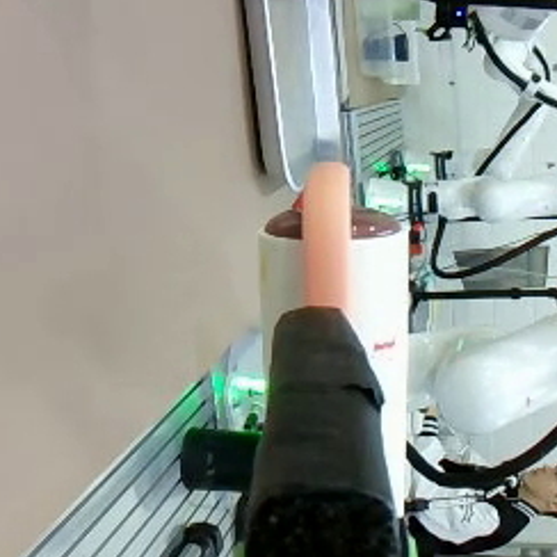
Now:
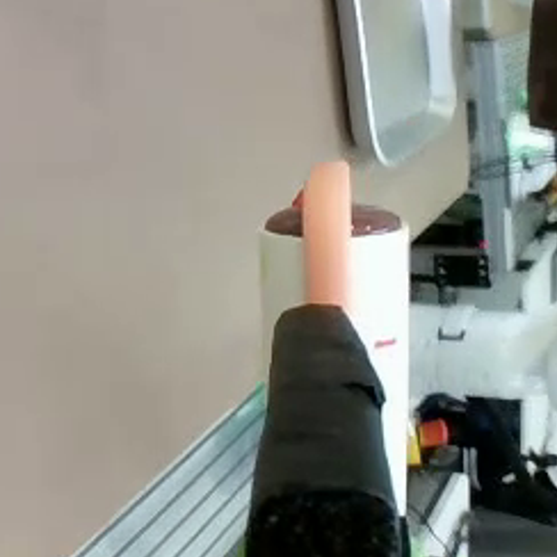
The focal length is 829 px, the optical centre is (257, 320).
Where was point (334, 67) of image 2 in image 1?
[247, 101]
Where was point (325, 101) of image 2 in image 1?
[241, 130]
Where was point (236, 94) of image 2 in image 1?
[179, 112]
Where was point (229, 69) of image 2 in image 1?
[174, 89]
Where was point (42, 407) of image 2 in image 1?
[42, 367]
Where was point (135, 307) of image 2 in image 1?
[109, 288]
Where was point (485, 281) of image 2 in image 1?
hidden
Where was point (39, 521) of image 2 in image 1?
[39, 478]
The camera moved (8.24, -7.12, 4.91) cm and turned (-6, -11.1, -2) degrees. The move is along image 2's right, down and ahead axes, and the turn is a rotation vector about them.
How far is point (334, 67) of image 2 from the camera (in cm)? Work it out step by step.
In image 1: (247, 101)
Lens distortion: too large to triangulate
Depth by eye ≈ 70.5 cm
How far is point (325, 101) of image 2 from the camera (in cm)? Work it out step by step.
In image 1: (241, 130)
Lens distortion: small
With the camera's turn undone = (241, 130) rotated by (6, 11.1, 2) degrees = (414, 34)
Shift in x = 414 - 325 = 89 px
Pixels from centre = 414 - 257 = 157 px
Depth = (focal length × move right - pixels from centre × move ahead) / shift = (829 × 8.24 - 157 × 4.91) / 89 = (6830.96 - 770.87) / 89 = 6060.09 / 89 = 68.1 cm
